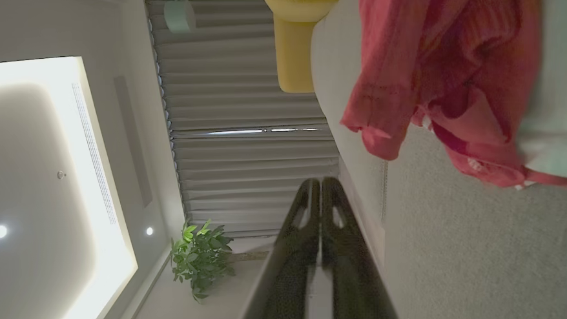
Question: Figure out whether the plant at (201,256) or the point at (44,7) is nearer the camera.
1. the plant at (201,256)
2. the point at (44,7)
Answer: 2. the point at (44,7)

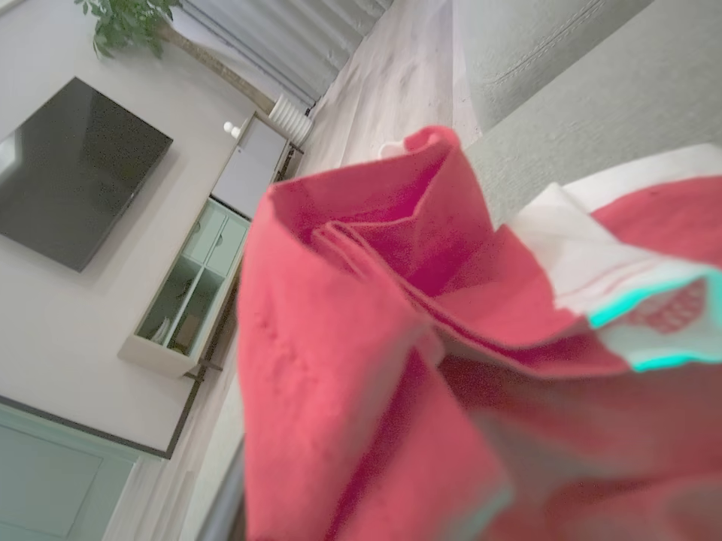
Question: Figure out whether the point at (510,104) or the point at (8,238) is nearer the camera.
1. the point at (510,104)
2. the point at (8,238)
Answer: 1. the point at (510,104)

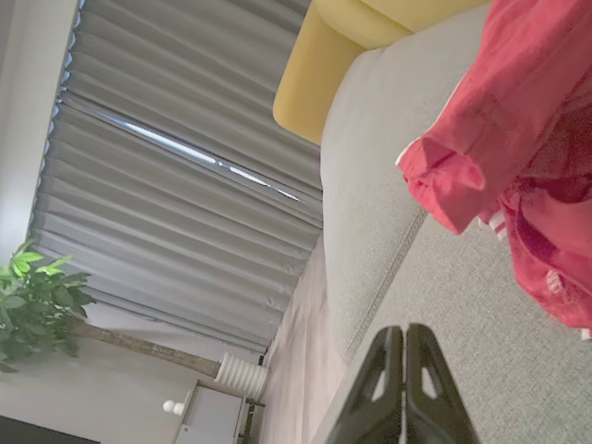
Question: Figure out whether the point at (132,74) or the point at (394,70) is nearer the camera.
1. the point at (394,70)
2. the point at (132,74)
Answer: 1. the point at (394,70)

